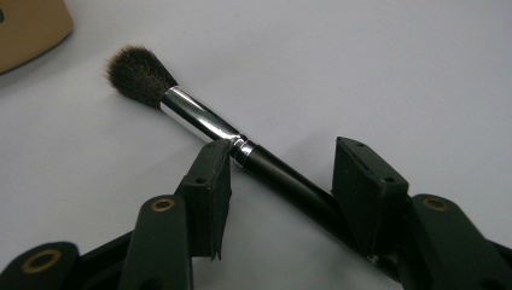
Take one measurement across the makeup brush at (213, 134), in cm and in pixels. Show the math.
Real span ≈ 12.5 cm
Endpoints: (115, 56), (356, 248)
Span in pixels = sqrt((356 - 115)^2 + (248 - 56)^2) = 308 px
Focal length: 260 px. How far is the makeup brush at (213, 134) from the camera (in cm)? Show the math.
Distance from the camera = focal length * real span / span in pixels = 260 * 12.5 / 308 = 10.6 cm
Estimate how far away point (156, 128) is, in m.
0.118
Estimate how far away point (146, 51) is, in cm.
12.0
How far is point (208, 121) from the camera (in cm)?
10.8
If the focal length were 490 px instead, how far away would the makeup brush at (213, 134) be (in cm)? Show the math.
Distance from the camera = focal length * real span / span in pixels = 490 * 12.5 / 308 = 19.9 cm
